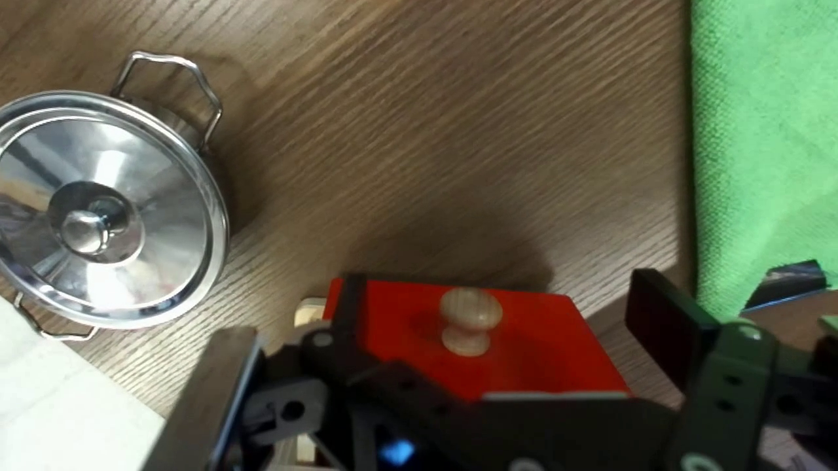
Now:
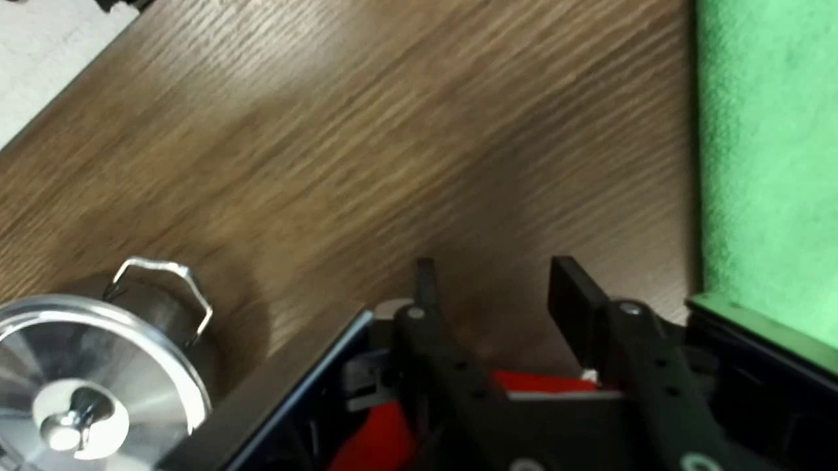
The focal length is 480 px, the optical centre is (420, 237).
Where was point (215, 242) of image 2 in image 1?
[217, 55]
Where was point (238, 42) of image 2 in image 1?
out of view
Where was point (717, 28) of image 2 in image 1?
out of view
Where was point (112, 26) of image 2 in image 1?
out of view
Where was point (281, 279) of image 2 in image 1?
[284, 93]
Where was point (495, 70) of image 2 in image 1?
out of view
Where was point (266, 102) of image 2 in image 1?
out of view
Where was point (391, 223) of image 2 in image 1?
[389, 29]
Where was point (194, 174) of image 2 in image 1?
out of view
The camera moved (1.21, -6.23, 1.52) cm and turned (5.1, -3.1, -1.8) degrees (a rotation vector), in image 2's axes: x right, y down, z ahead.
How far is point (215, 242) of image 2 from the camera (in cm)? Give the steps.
In image 1: (217, 55)
Lens distortion: small
Corrected for the turn = (217, 55) rotated by (-5.1, 3.1, 1.8) degrees = (257, 100)
Disparity in y = 100 - 242 = -142 px
Pixels from centre = 100 - 237 = -137 px
Depth = (focal length * move down - pixels from centre * move ahead) / disparity = (480 * (-6.23) - (-137) * 1.52) / (-142) = (-2990.4 - (-208.24)) / (-142) = -2782.16 / (-142) = 19.6 cm
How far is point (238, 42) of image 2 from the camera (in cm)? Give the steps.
In image 1: out of view, so can't triangulate
Depth ~ 17.0 cm
